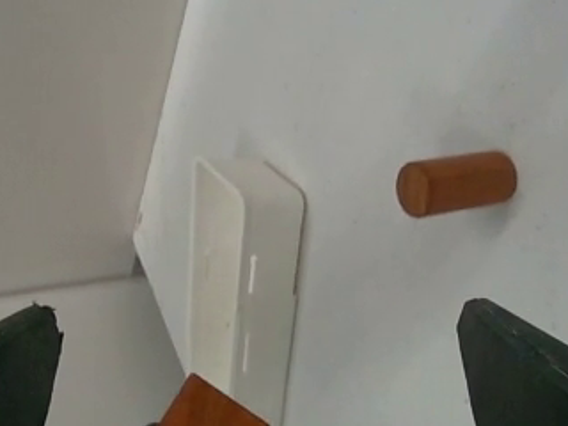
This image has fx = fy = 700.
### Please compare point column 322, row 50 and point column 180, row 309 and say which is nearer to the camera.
point column 322, row 50

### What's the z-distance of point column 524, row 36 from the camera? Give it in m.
0.352 m

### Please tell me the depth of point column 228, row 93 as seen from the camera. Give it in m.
0.657 m

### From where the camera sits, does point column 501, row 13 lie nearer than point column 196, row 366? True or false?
true

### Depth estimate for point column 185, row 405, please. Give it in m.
0.209 m

